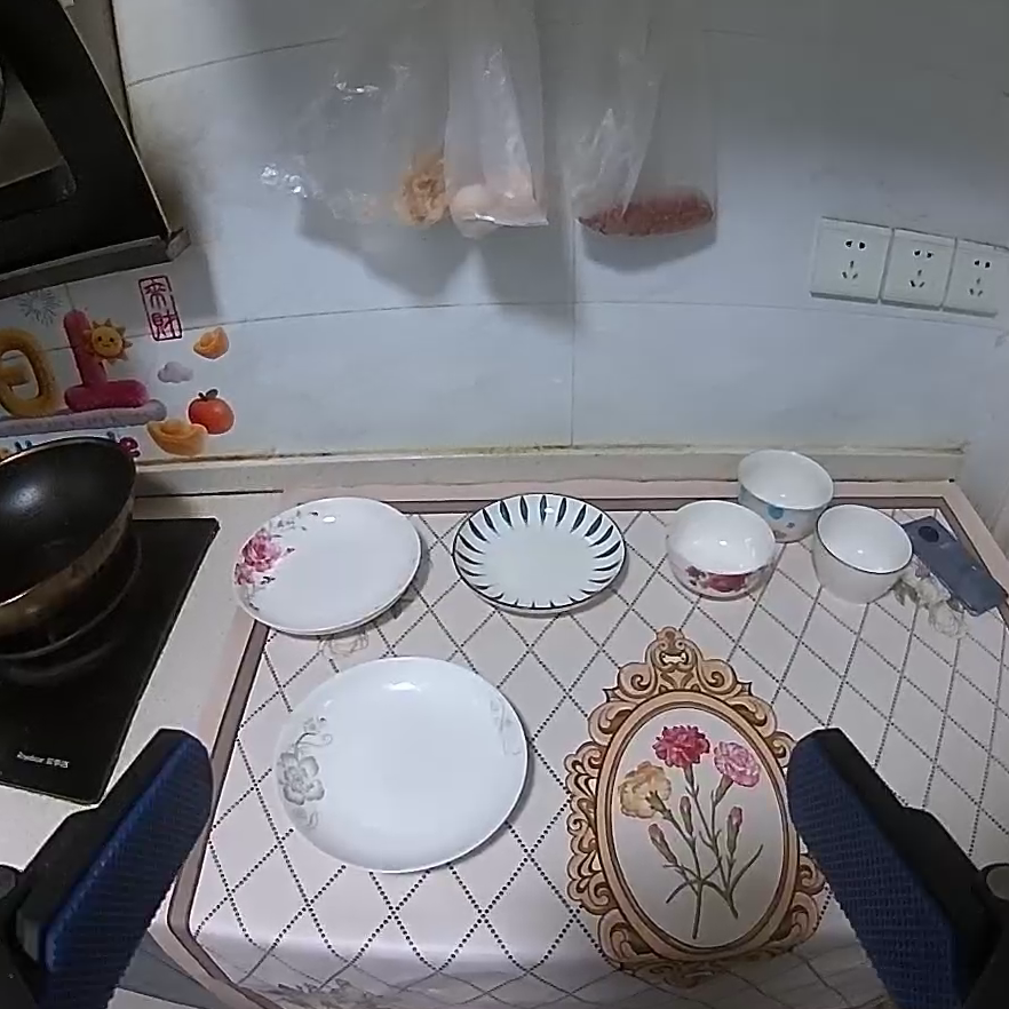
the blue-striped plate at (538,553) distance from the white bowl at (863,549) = 366 mm
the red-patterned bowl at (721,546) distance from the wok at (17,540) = 838 mm
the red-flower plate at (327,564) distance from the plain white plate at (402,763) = 281 mm
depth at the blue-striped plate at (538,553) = 782 mm
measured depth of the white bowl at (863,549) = 698 mm
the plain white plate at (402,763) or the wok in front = the plain white plate
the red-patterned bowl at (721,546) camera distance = 727 mm
